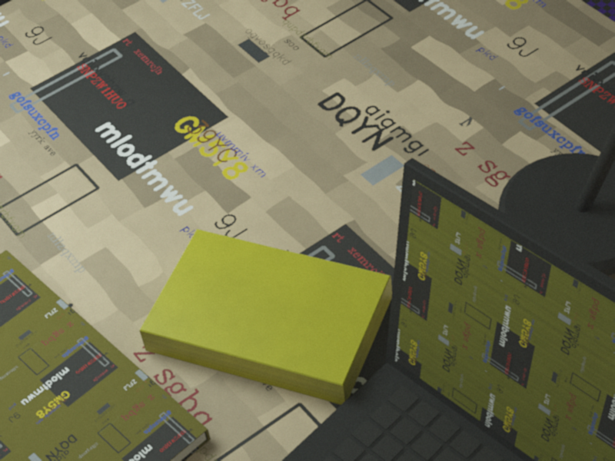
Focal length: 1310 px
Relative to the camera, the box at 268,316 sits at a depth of 97.6 cm.
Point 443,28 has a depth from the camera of 121.1 cm.
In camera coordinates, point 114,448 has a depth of 92.7 cm.
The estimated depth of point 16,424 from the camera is 94.8 cm.
